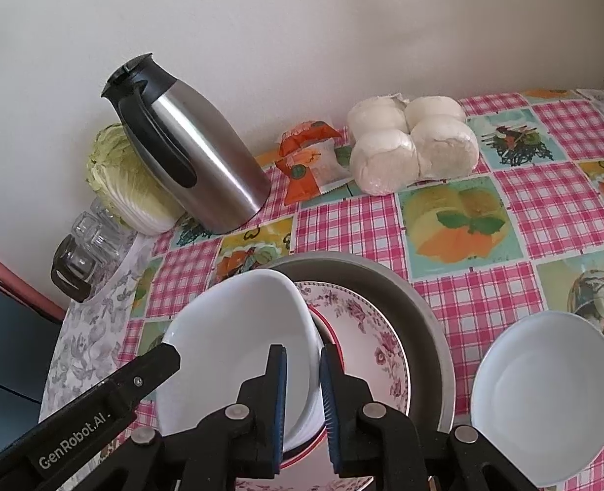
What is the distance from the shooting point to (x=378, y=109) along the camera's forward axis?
331 millimetres

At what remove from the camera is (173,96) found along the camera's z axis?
0.306 metres

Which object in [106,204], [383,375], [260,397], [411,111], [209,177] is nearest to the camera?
[260,397]

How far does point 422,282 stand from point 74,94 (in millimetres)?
681

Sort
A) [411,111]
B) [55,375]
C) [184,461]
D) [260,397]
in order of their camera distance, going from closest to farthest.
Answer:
[184,461] < [260,397] < [411,111] < [55,375]

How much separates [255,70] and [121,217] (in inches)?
12.96

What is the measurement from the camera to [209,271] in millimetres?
396

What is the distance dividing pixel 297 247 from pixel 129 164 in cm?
28.4

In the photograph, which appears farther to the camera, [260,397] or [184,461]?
[260,397]

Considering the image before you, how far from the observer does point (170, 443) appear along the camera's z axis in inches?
2.47

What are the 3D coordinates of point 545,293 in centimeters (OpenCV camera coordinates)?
(21.4, 3.6, 20.0)

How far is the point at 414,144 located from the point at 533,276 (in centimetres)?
17.6

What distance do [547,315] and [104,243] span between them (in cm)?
65.0

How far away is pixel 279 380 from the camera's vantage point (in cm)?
9.3

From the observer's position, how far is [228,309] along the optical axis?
184 millimetres

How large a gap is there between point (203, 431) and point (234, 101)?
0.513 meters

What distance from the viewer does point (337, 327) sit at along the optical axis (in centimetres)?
23.6

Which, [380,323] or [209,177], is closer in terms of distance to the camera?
[380,323]

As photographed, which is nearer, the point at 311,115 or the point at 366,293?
the point at 366,293

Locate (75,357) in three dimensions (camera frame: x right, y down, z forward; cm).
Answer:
(-44.9, 20.8, 44.3)

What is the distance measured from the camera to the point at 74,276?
19.86 inches

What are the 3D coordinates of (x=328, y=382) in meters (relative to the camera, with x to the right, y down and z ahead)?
(0.009, 0.045, 0.093)

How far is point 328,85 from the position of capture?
444 mm
